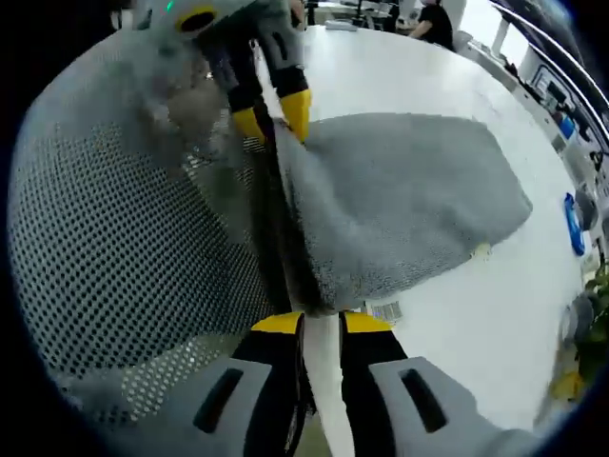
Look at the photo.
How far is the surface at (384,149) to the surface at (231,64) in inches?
6.4
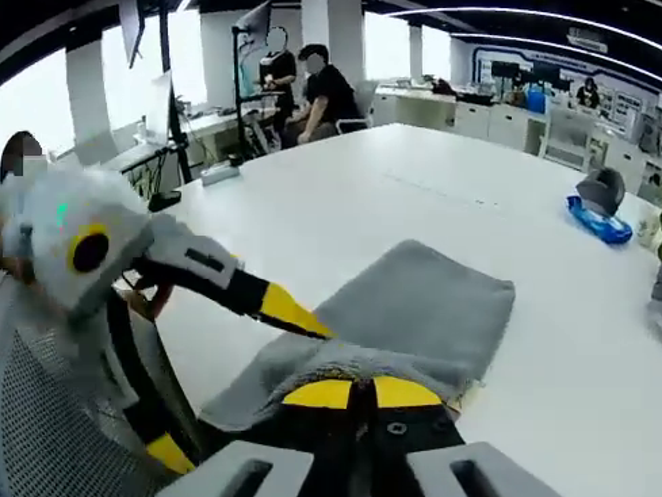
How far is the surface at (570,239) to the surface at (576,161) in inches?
90.4
